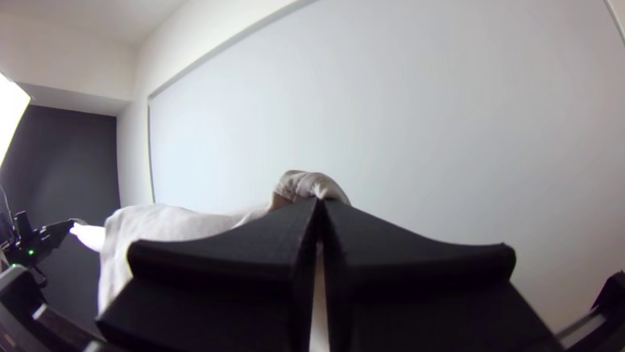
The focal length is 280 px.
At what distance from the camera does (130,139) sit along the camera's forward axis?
1369 millimetres

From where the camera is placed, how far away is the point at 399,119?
1.956 ft

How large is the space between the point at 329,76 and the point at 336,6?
0.682ft

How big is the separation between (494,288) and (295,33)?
2.664ft

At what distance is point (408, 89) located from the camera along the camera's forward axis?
1.895 feet

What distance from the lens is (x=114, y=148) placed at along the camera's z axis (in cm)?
155.3

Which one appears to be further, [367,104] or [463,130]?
[367,104]

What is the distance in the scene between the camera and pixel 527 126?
451mm

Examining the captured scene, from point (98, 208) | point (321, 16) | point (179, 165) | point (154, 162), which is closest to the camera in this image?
point (321, 16)

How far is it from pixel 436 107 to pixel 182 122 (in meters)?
0.947

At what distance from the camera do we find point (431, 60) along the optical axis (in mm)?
541

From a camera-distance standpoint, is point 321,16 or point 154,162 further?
point 154,162

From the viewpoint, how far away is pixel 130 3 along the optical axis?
0.964 meters

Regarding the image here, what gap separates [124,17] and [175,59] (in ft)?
1.638

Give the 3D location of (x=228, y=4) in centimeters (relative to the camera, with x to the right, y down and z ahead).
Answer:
(-32.8, -63.4, 86.3)

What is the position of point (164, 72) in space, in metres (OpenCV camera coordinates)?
(-0.714, -0.464, 1.119)

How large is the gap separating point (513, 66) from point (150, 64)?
1.578 meters

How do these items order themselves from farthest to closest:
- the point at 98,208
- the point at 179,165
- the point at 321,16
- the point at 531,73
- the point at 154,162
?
the point at 98,208
the point at 154,162
the point at 179,165
the point at 321,16
the point at 531,73

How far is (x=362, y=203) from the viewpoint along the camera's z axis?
66.2 centimetres

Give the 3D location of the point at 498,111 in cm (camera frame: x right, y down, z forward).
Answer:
(39.7, -12.2, 48.0)

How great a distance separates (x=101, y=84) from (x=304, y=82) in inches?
51.71

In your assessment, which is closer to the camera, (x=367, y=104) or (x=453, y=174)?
(x=453, y=174)

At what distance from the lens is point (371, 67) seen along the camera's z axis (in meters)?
0.617
